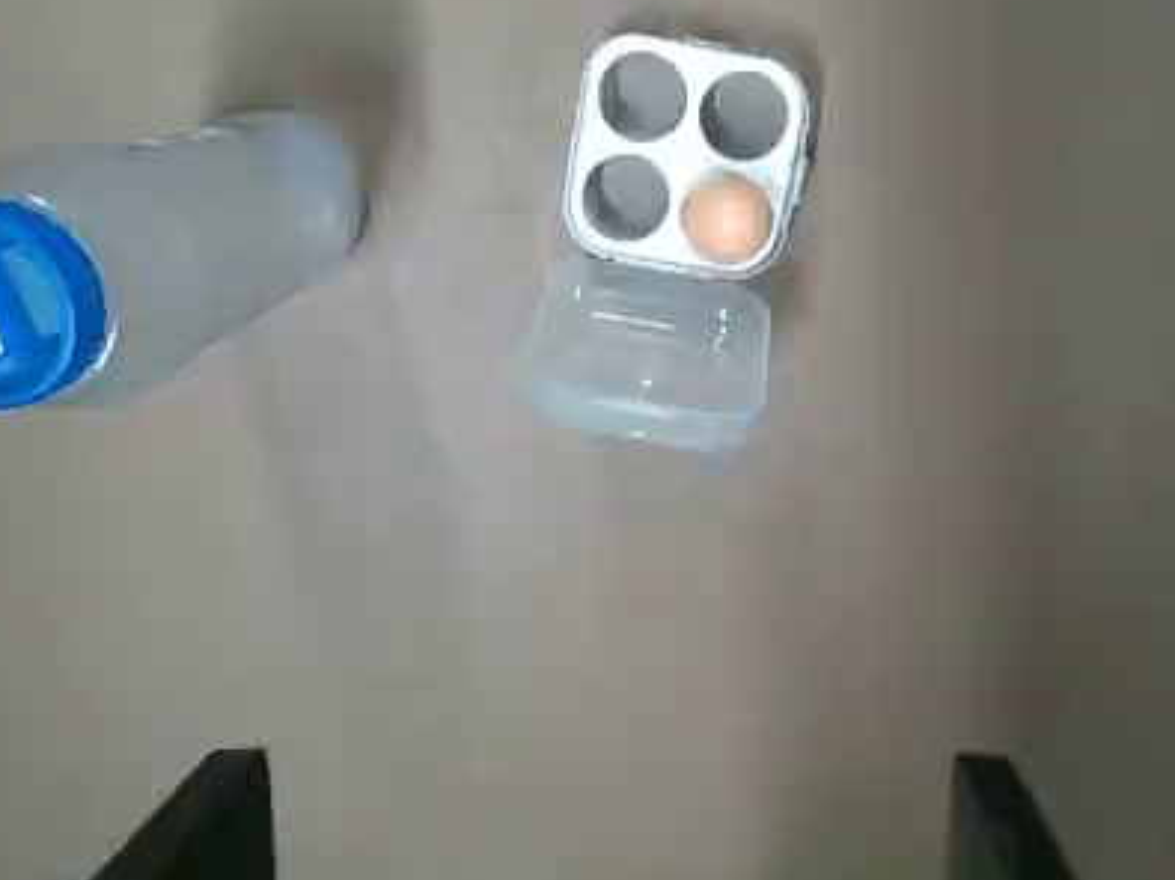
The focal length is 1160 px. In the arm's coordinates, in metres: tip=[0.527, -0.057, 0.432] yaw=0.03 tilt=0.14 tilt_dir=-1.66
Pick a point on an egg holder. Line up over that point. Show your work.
Egg holder: at (697, 111)
Going straight down, the gripper lands at: (690, 275)
Offset right in the image ≈ 0.004 m
Offset up in the image ≈ 0.077 m
Image right, in the arm's axes = (cos(yaw), sin(yaw)) = (cos(0.03), sin(0.03)) = (1.000, 0.030)
Image up, in the arm's axes = (-sin(yaw), cos(yaw)) = (-0.030, 1.000)
Move = offset right × image right + offset up × image up = 0.004 × (1.000, 0.030) + 0.077 × (-0.030, 1.000) = (0.002, 0.077) m
Target = tip + move = (0.527, -0.057) + (0.002, 0.077) = (0.529, 0.020) m
Distance to move = √(0.002² + 0.077²) = 0.077 m
Lined up before the move (within 0.02 m)? 0.077 ≥ 0.02, so no
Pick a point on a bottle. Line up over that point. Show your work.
Bottle: at (84, 269)
Going straight down, the gripper lands at: (690, 275)
Offset right in the image ≈ -0.181 m
Offset up in the image ≈ 0.037 m
Image right, in the arm's axes = (cos(yaw), sin(yaw)) = (cos(0.03), sin(0.03)) = (1.000, 0.030)
Image up, in the arm's axes = (-sin(yaw), cos(yaw)) = (-0.030, 1.000)
Move = offset right × image right + offset up × image up = -0.181 × (1.000, 0.030) + 0.037 × (-0.030, 1.000) = (-0.182, 0.032) m
Target = tip + move = (0.527, -0.057) + (-0.182, 0.032) = (0.345, -0.025) m
Distance to move = √((-0.182)² + 0.032²) = 0.185 m
Lined up before the move (within 0.02 m)? 0.185 ≥ 0.02, so no
